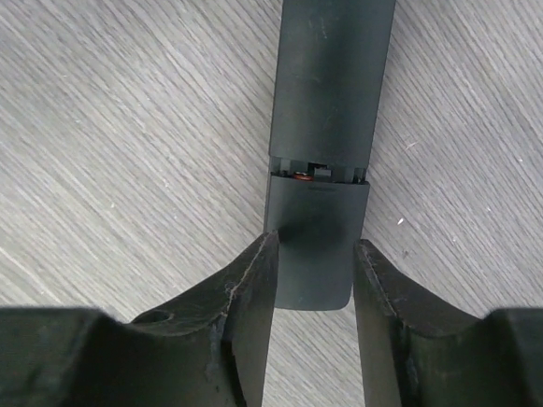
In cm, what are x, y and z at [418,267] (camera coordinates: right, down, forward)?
(6.4, 2.8, 17.1)

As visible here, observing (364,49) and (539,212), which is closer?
(364,49)

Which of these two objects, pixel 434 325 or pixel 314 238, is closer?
pixel 434 325

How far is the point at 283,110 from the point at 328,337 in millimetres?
107

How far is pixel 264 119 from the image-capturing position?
16.0 centimetres

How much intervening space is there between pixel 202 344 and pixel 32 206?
157 millimetres

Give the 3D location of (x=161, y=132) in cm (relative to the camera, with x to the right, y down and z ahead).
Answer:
(-4.3, -2.8, 16.6)

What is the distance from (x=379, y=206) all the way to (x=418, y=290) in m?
0.078

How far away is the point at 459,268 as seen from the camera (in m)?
0.169

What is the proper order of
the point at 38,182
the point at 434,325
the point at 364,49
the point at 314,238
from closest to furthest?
the point at 434,325 < the point at 364,49 < the point at 314,238 < the point at 38,182

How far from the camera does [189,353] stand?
0.170 feet

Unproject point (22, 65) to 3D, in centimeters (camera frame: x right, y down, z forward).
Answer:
(-9.4, -5.3, 16.5)

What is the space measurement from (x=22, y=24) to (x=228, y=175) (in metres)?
0.093

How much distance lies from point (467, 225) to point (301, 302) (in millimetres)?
77

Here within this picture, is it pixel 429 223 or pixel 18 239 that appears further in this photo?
pixel 18 239

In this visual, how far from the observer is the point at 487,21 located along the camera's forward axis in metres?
0.138

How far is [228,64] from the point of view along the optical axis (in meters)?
0.155

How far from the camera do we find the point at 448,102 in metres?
0.149

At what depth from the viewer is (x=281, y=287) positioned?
164 millimetres

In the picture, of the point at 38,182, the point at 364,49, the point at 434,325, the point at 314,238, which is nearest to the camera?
the point at 434,325

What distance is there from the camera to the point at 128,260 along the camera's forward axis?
0.610 feet

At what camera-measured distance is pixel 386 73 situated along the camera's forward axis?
14.9 cm

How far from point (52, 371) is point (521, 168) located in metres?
0.170
